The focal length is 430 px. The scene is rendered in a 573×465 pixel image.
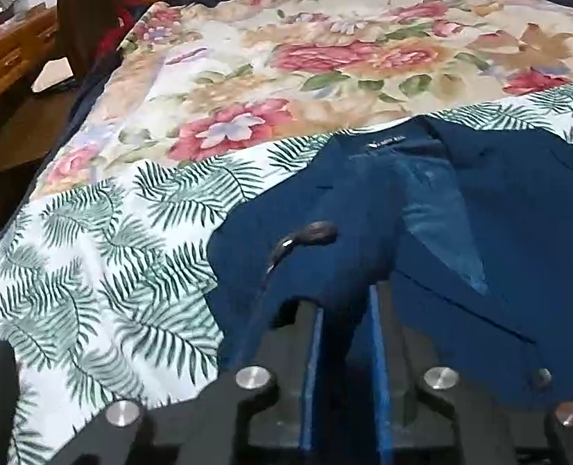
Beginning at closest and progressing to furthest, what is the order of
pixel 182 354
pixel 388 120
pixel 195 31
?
pixel 182 354
pixel 388 120
pixel 195 31

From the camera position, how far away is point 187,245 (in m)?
0.465

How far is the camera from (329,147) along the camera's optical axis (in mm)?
509

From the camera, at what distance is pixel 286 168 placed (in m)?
0.552

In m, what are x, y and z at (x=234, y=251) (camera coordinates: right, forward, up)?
(-0.052, 0.424, -0.019)

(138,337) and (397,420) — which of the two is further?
(138,337)

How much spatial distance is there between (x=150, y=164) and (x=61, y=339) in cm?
29.3

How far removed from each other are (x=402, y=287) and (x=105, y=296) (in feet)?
0.980

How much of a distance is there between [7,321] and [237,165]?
37.3cm

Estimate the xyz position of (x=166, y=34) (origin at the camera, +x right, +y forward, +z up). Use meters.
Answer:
(-0.407, 1.240, 0.621)

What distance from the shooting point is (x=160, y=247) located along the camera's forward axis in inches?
18.83

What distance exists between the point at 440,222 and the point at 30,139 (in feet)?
3.893

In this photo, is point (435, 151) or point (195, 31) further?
point (195, 31)

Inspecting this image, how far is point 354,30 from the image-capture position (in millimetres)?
994

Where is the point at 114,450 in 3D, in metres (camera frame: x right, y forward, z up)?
(-0.032, 0.065, -0.039)

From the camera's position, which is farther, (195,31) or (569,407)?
(195,31)

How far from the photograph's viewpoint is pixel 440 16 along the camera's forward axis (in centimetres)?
94.4

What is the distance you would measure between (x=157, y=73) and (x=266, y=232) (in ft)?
2.499

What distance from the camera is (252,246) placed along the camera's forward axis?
0.422m

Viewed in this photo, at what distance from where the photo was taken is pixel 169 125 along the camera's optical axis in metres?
0.753

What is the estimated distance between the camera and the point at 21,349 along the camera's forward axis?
0.385 metres

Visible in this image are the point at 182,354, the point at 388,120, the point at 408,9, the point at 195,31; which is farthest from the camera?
the point at 195,31

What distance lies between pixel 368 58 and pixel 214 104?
12.94 inches
